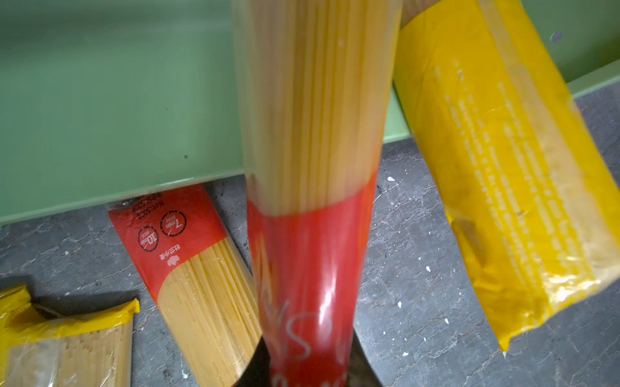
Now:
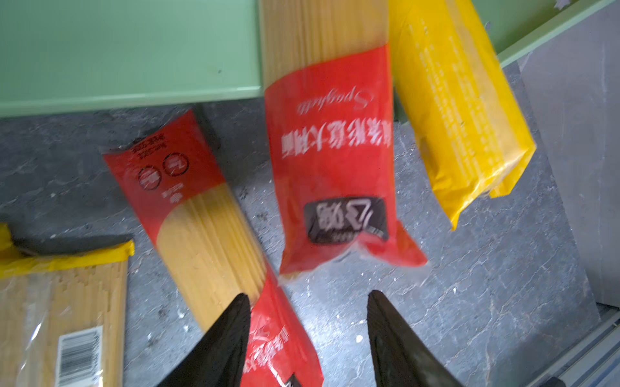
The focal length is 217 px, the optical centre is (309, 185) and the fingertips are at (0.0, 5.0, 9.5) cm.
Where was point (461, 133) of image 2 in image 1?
[518, 228]
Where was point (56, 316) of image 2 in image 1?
[63, 384]
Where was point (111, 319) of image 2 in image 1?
[115, 384]
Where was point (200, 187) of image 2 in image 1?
[197, 247]
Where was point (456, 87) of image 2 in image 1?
[509, 159]
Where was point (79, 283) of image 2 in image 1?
[84, 349]
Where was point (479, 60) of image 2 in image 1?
[547, 117]
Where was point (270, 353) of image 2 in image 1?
out of view
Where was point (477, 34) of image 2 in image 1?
[541, 74]
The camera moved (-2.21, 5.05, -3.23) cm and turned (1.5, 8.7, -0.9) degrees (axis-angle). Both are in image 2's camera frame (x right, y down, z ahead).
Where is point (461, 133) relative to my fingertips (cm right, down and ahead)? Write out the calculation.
Same point in image 1: (518, 228)
Lens distortion: small
Without the rotation = (518, 228) rotated by (-1.5, -8.7, 0.9) degrees = (462, 231)
Disparity in y = 231 − 133 = 98 px
Pixels from centre = 231 − 185 = 46 px
Depth = (focal length × move down − pixels from centre × move ahead) / disparity = (217 × 5.05 − 46 × (-3.23)) / 98 = (1095.85 − (-148.58)) / 98 = 1244.43 / 98 = 12.7 cm
Right of the camera ≈ 8.9 cm
Down from the camera ≈ -2.9 cm
From the fingertips = (right, down, depth) − fingertips = (8.9, -2.9, 12.7) − (0.0, 5.0, 9.5) = (8.9, -7.9, 3.2) cm
Would closing now pinch that exact spot? no
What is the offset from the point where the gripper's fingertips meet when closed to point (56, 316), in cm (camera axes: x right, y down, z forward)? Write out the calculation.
Same point in image 1: (63, 384)
Lens distortion: small
Without the rotation = (63, 384) rotated by (-1.5, -8.7, 0.9) degrees = (-43, 438)
Disparity in y = 438 − 316 = 122 px
Pixels from centre = 438 − 185 = 253 px
Depth = (focal length × move down − pixels from centre × move ahead) / disparity = (217 × 5.05 − 253 × (-3.23)) / 122 = (1095.85 − (-817.19)) / 122 = 1913.04 / 122 = 15.7 cm
Right of the camera ≈ -18.3 cm
Down from the camera ≈ 8.9 cm
From the fingertips = (right, down, depth) − fingertips = (-18.3, 8.9, 15.7) − (0.0, 5.0, 9.5) = (-18.3, 3.9, 6.2) cm
Would closing now pinch that exact spot? no
